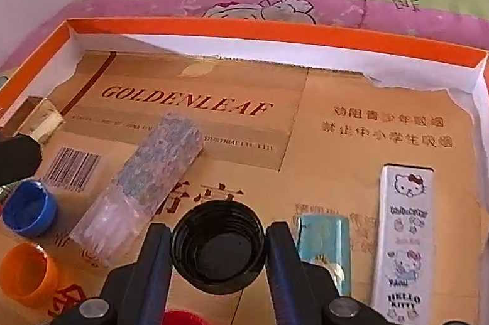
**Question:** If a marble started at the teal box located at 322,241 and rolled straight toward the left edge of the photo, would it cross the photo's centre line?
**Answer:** yes

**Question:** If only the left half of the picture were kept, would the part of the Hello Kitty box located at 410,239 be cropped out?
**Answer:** yes

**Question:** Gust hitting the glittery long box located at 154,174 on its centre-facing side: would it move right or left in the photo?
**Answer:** left

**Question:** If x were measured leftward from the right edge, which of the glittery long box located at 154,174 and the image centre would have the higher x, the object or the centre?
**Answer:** the object

